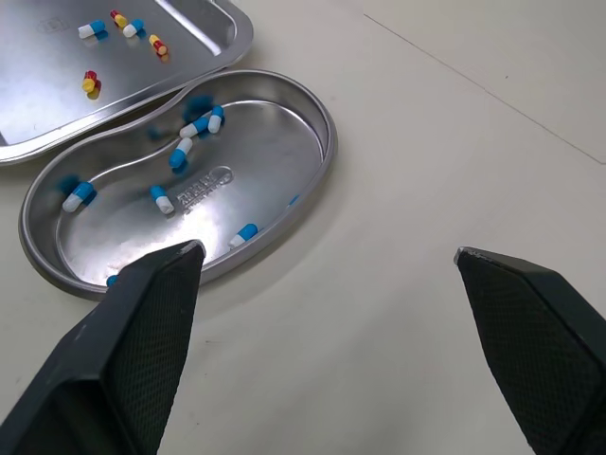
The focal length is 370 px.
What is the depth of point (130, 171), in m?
0.22
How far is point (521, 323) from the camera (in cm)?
7.4
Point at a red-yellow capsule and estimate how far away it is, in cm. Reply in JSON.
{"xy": [161, 47], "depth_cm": 28.0}
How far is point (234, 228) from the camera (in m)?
0.21
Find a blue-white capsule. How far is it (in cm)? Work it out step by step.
Location: (85, 189)
Edge pixels: (64, 210), (90, 184)
Size in the image = √((90 - 64)² + (210 - 184)²) = 37 px
True size ≈ 2.0 cm
Distance = focal length × true size / size in the image = 370 × 2.0 / 37 = 20.0 cm
